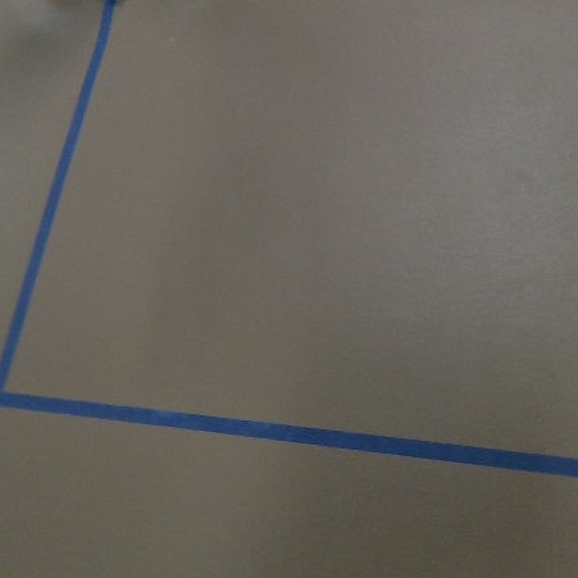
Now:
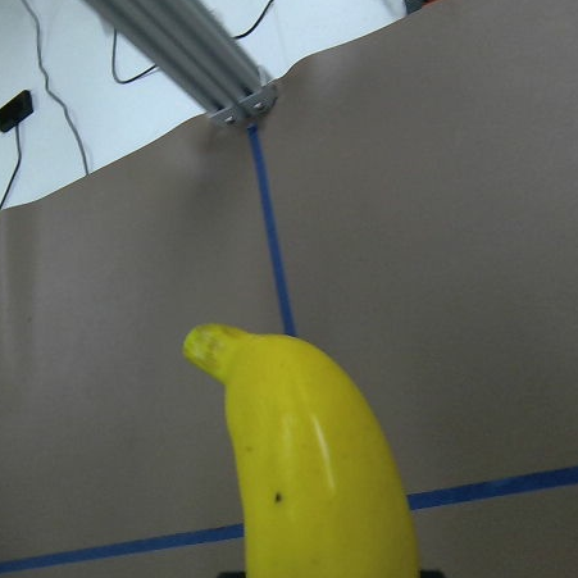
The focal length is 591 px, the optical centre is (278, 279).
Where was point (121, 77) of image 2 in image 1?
out of view
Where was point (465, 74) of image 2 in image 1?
[324, 36]
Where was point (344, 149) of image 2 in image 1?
[186, 58]
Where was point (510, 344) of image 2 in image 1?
[245, 296]
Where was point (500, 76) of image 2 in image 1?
[351, 51]
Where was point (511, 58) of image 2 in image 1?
[369, 39]
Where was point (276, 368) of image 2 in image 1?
out of view
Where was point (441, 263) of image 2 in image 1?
[221, 200]
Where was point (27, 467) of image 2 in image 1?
out of view
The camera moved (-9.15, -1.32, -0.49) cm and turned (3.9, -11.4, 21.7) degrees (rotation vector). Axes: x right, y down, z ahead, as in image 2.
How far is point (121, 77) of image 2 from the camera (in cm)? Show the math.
Match in image 1: out of view, so can't triangulate
Estimated depth ≈ 87.8 cm
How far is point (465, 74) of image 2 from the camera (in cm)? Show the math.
Match in image 1: (324, 36)
Lens distortion: small
Corrected for the turn = (324, 36) rotated by (-3.9, 11.4, -21.7) degrees = (353, 55)
Parallax in x = 353 - 465 = -112 px
Pixels from centre = 353 - 278 = 75 px
Depth = (focal length × move right - pixels from centre × move ahead) / parallax = (591 × (-9.15) - 75 × (-0.49)) / (-112) = (-5407.65 - (-36.75)) / (-112) = -5370.9 / (-112) = 48.0 cm
